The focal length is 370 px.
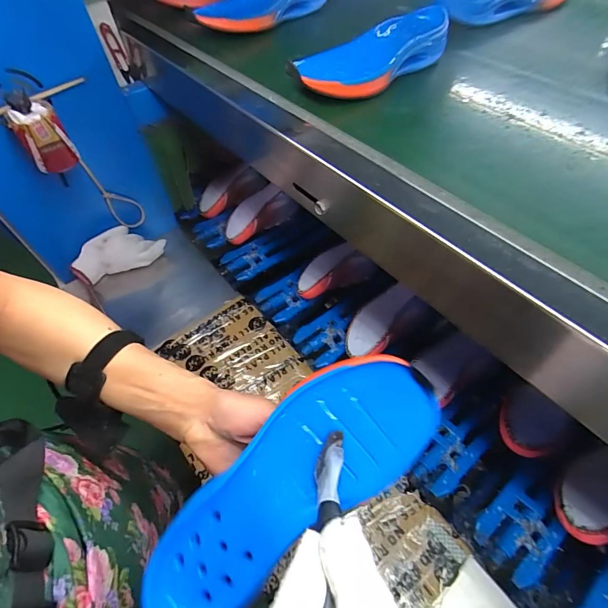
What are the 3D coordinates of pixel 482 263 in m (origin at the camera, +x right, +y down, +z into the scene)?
(0.134, -0.030, 0.273)

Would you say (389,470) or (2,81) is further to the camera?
(2,81)

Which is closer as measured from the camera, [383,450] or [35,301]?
[383,450]

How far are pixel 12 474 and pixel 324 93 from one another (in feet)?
1.52

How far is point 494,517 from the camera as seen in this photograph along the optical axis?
1.743ft

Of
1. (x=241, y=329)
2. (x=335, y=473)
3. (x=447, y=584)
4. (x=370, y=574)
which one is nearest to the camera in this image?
(x=370, y=574)

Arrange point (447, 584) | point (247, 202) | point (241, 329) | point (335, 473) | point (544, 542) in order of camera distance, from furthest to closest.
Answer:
1. point (247, 202)
2. point (241, 329)
3. point (544, 542)
4. point (447, 584)
5. point (335, 473)

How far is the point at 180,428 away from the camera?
320mm

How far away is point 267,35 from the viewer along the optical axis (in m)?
0.61

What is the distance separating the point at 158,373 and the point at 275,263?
547 mm

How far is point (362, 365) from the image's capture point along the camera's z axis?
0.913 ft

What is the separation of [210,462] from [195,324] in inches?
16.84

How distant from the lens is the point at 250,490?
0.911ft

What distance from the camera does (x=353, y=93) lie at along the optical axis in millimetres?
424

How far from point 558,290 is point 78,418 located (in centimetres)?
43.6

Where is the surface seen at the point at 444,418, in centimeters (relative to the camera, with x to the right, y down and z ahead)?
(23.8, 19.5, 62.0)

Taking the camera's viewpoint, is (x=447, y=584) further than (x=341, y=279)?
No

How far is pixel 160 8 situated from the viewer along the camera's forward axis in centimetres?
64.5

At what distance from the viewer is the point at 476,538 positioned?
0.52m

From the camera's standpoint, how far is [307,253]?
0.84 metres

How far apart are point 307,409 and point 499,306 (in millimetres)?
185

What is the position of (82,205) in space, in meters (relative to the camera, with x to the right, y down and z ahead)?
(-0.432, -0.191, 0.711)

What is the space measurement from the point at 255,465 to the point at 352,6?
0.89 m
